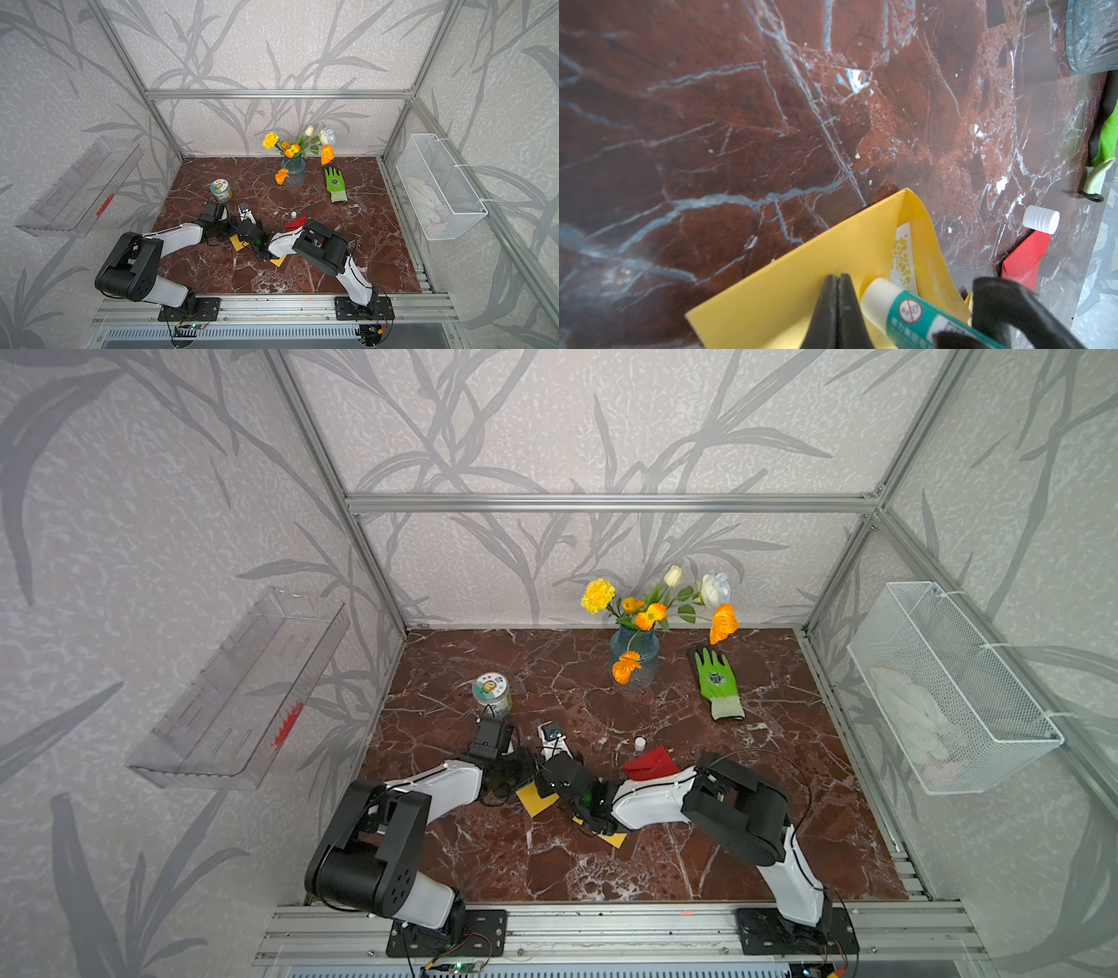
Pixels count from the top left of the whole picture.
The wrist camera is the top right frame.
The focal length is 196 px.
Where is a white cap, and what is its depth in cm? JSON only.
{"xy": [1041, 219], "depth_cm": 20.3}
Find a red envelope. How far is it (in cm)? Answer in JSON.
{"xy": [1022, 259], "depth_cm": 21.4}
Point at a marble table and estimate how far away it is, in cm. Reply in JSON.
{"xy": [740, 121], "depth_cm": 7.0}
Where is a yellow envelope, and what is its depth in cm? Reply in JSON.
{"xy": [801, 272], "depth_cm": 8.9}
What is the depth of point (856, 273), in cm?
10.4
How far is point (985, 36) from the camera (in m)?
0.134
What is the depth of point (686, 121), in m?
0.062
